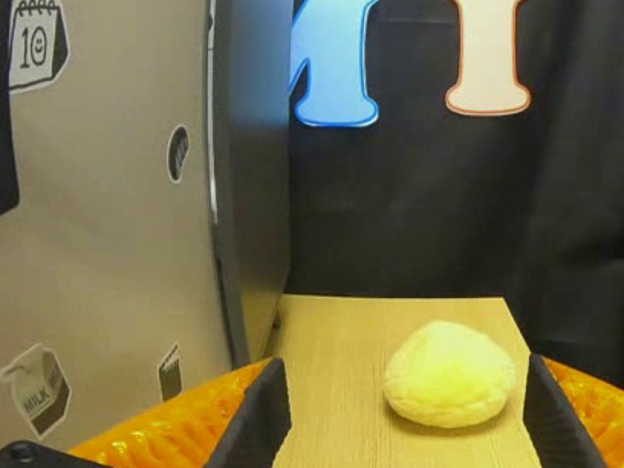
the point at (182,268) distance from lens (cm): 33.9
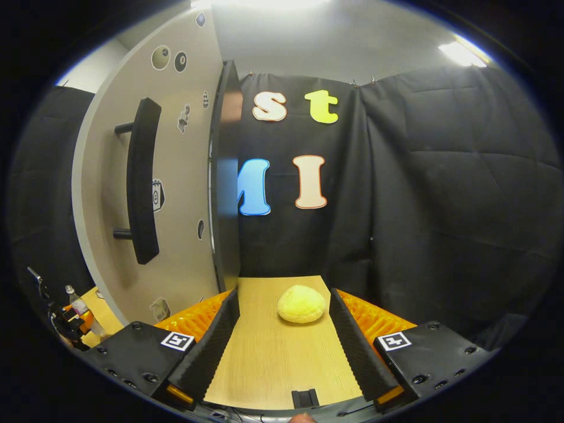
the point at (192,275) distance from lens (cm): 27.0
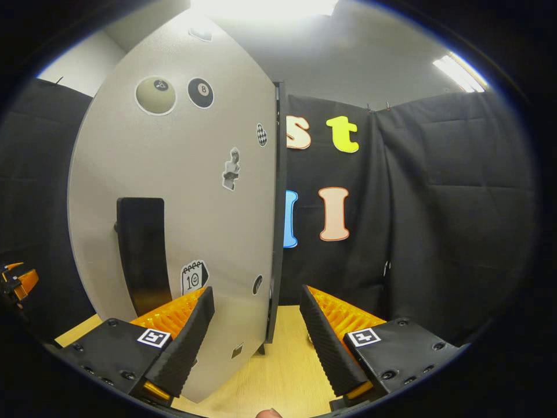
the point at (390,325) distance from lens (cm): 6.7
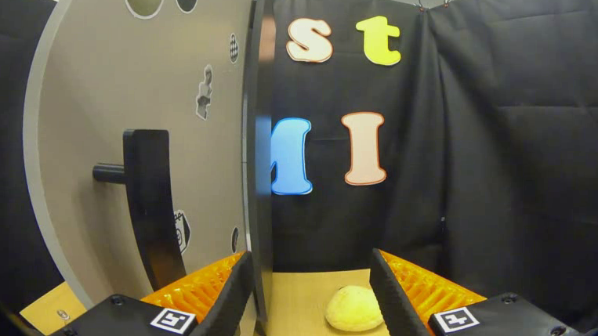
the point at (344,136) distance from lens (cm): 85.1
